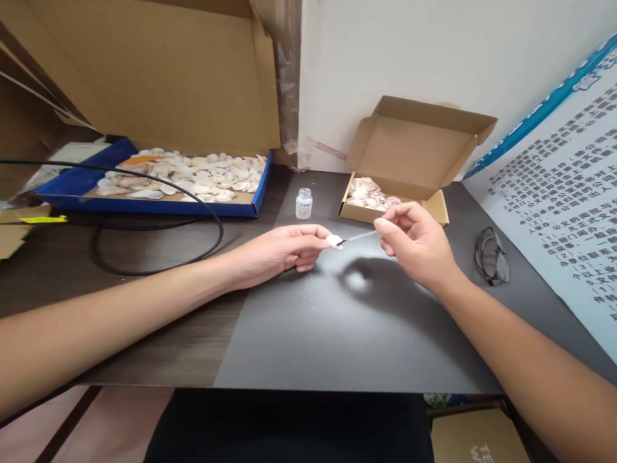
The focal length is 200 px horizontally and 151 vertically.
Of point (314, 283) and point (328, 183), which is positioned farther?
point (328, 183)

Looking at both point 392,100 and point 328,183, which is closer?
point 392,100

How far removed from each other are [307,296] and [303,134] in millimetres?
351

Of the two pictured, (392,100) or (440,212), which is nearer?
(392,100)

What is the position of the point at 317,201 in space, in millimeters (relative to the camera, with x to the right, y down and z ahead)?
(19, -72, 368)

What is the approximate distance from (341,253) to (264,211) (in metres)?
0.16

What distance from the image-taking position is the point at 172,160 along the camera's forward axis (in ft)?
1.31

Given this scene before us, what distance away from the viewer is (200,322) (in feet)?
0.74

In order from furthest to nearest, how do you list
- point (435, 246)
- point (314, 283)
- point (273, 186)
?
point (273, 186) > point (314, 283) > point (435, 246)

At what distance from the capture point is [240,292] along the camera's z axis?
249 millimetres

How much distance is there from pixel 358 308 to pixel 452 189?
459 millimetres

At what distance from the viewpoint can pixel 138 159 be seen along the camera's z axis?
394 millimetres

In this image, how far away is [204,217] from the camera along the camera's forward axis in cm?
32.3

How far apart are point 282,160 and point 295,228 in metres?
0.29

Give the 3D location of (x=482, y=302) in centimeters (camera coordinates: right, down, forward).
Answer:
(16.6, 9.0, 17.4)

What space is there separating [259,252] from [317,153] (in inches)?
12.18

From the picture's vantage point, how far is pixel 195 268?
0.20 metres

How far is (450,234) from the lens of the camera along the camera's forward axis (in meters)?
0.39

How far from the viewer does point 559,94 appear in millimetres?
265

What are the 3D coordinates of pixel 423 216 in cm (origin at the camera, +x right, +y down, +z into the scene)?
(12.2, -2.1, 20.0)

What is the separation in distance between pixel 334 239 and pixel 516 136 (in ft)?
1.45

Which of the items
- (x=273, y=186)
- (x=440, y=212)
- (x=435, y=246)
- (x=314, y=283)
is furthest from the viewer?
(x=273, y=186)

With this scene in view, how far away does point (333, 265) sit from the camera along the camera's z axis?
0.27 m
